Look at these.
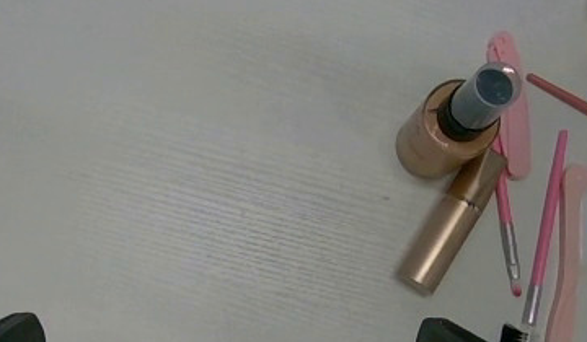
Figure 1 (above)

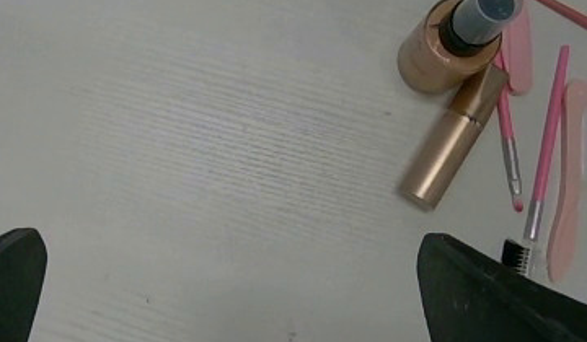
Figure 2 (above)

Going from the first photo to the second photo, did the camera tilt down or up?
down
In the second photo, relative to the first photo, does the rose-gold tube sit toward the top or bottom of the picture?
top
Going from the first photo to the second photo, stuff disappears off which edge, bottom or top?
top
